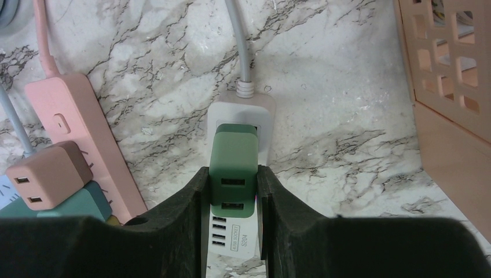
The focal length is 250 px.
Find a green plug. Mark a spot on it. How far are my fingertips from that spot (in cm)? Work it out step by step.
Where the fingertips would meet: at (235, 171), depth ≈ 14.9 cm
Green plug: at (235, 142), depth ≈ 14.8 cm
Ahead = object depth − fingertip depth = 14.8 − 14.9 = -0.1 cm
Right of the fingertips ≈ 0.0 cm
Down from the fingertips ≈ -1.7 cm
Distance = √(ahead² + right² + down²) = √((-0.1)² + 0.0² + (-1.7)²) = 1.7 cm
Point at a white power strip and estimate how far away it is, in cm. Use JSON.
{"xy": [232, 231], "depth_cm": 23.3}
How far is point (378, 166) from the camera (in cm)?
21.7
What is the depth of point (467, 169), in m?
0.140
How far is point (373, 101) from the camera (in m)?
0.195
